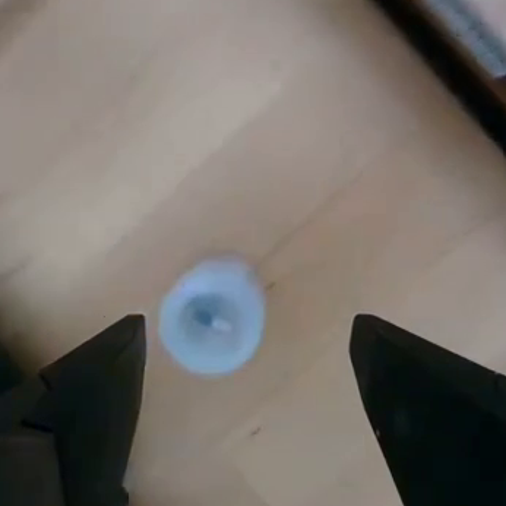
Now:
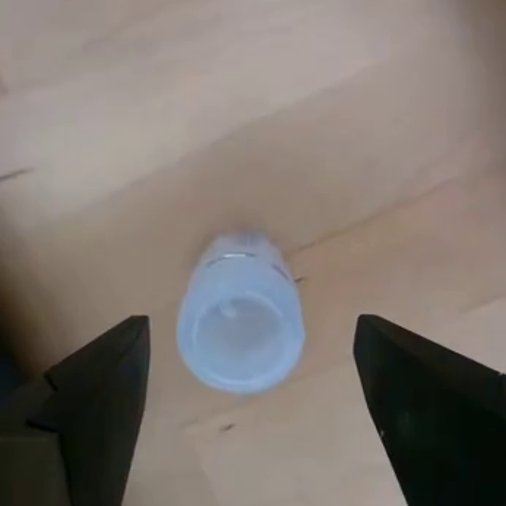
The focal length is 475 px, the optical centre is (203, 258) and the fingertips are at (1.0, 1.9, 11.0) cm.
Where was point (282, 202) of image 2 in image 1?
[238, 225]
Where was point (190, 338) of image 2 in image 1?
[181, 347]
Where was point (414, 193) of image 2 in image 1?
[344, 183]
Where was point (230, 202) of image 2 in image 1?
[196, 237]
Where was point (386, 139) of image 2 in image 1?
[305, 147]
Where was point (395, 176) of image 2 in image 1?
[322, 174]
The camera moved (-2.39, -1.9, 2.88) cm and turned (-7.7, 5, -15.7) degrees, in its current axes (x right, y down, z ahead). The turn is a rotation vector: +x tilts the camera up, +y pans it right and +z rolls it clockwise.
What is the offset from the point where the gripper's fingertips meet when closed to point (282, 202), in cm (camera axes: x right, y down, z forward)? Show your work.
Same point in image 1: (238, 225)
Lens distortion: small
Without the rotation = (238, 225) rotated by (7.7, -5, 15.7) degrees = (214, 166)
Shift in x = 214 − 282 = -68 px
Pixels from centre = 214 − 203 = 11 px
Depth = (focal length × move right − pixels from centre × move ahead) / shift = (475 × (-2.39) − 11 × 2.88) / (-68) = (-1135.25 − 31.68) / (-68) = -1166.93 / (-68) = 17.2 cm
Right of the camera = (x − centre x) × depth / focal length = (282 − 203) × 17.2 / 475 = 2.9 cm
Down from the camera = (y − centre y) × depth / focal length = (202 − 258) × 17.2 / 475 = -2.0 cm
Offset = (right, down, depth) − fingertips = (2.9, -2.0, 17.2) − (1.0, 1.9, 11.0) = (1.9, -3.9, 6.2) cm
Is that point where the fingertips would close? no
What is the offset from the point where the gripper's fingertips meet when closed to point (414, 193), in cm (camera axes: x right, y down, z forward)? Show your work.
Same point in image 1: (344, 183)
Lens distortion: small
Without the rotation = (344, 183) rotated by (7.7, -5, 15.7) degrees = (327, 155)
Shift in x = 327 − 414 = -87 px
Pixels from centre = 327 − 203 = 124 px
Depth = (focal length × move right − pixels from centre × move ahead) / shift = (475 × (-2.39) − 124 × 2.88) / (-87) = (-1135.25 − 357.12) / (-87) = -1492.37 / (-87) = 17.2 cm
Right of the camera = (x − centre x) × depth / focal length = (414 − 203) × 17.2 / 475 = 7.6 cm
Down from the camera = (y − centre y) × depth / focal length = (193 − 258) × 17.2 / 475 = -2.4 cm
Offset = (right, down, depth) − fingertips = (7.6, -2.4, 17.2) − (1.0, 1.9, 11.0) = (6.6, -4.3, 6.2) cm
Is that point where the fingertips would close? no
